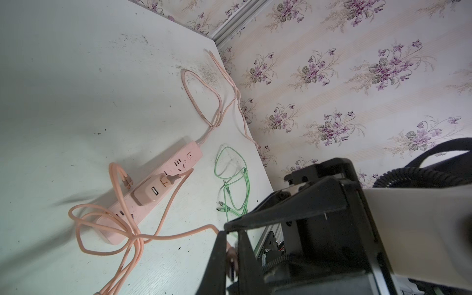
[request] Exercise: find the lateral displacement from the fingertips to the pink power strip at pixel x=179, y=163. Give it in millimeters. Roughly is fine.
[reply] left by 112mm
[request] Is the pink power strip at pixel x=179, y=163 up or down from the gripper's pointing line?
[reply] down
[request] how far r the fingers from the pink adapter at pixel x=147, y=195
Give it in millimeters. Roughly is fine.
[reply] 187mm
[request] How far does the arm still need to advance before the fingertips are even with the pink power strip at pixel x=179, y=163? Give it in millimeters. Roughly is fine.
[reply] 228mm
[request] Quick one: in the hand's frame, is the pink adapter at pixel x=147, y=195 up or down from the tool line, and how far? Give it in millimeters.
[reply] down by 78mm
